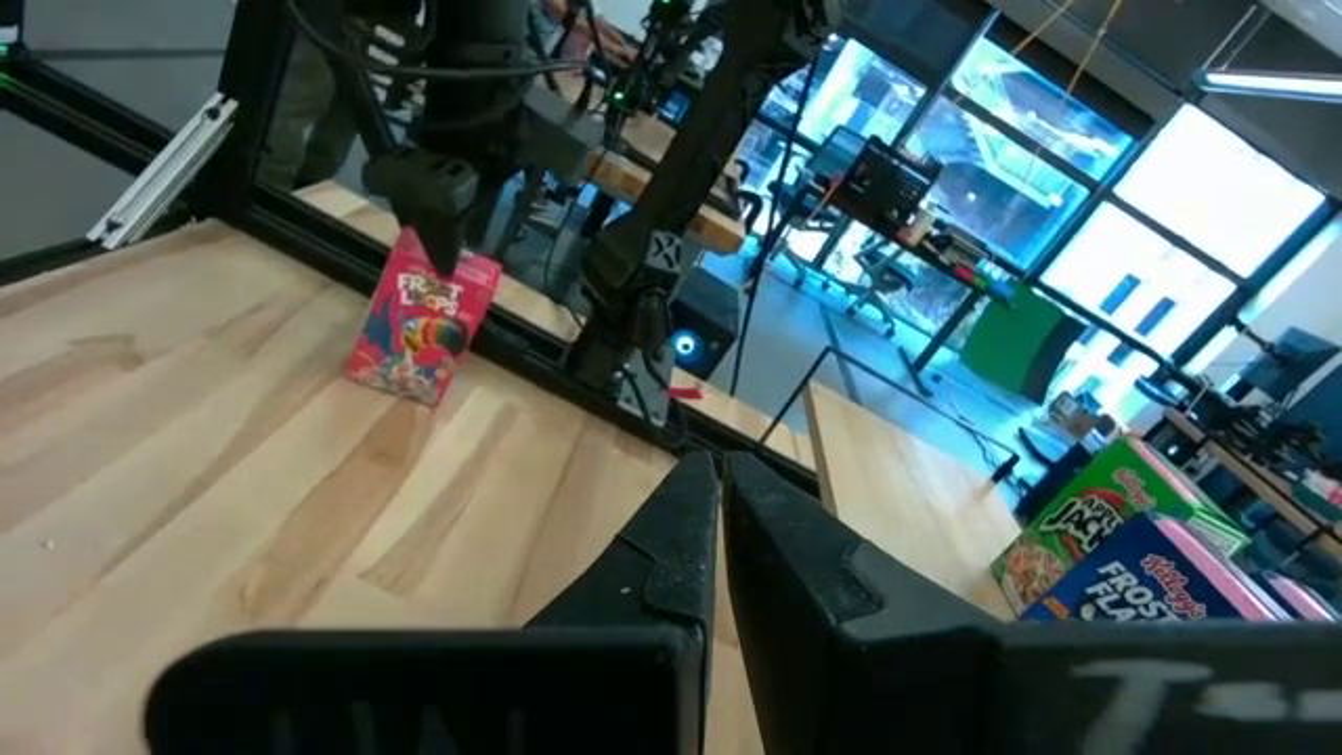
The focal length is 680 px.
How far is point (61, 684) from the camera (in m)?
0.276
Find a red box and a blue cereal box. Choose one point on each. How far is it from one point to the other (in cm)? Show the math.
Red box: at (426, 311), depth ~ 49.1 cm
Blue cereal box: at (1154, 577), depth ~ 27.1 cm
Gap across the image ~ 39.1 cm
Depth gap = 49.1 - 27.1 = 22.0 cm
Straight-line distance = sqrt(gap across the image**2 + depth gap**2) = sqrt(39.1**2 + 22.0**2) = 44.9 cm
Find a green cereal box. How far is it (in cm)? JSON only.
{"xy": [1129, 483], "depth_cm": 38.7}
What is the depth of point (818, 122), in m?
4.101
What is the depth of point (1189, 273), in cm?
419.7
